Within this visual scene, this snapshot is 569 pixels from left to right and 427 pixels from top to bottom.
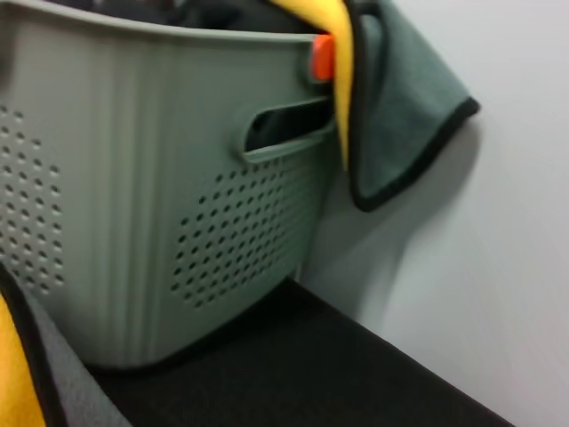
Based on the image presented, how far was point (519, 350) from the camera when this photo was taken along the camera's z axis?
14.02 inches

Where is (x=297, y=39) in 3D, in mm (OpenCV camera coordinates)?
(3, -87, 267)

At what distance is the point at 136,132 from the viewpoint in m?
0.234

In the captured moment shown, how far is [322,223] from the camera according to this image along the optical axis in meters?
0.466

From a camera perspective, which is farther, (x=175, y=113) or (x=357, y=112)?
(x=357, y=112)

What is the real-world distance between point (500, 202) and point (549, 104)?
0.217 feet

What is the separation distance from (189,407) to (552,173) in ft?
0.802

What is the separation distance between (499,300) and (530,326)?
0.024 m

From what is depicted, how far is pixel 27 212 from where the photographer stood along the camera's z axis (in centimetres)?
28.0

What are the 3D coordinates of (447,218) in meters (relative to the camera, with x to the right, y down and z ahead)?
(0.108, 0.002, 0.373)

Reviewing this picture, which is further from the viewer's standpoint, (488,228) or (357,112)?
(488,228)

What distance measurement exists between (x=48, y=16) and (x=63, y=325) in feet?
0.540

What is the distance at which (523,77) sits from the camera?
31.7cm

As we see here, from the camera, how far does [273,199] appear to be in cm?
33.6

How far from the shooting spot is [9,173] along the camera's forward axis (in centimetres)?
27.4

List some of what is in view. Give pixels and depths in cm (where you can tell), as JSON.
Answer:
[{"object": "tablecloth", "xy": [303, 366], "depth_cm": 34.1}, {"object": "storage box", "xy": [134, 177], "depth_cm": 24.5}, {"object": "towel", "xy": [12, 373]}]

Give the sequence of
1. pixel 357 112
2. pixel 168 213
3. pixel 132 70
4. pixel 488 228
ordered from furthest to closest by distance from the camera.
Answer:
pixel 488 228, pixel 357 112, pixel 168 213, pixel 132 70

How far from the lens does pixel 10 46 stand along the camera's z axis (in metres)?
0.233
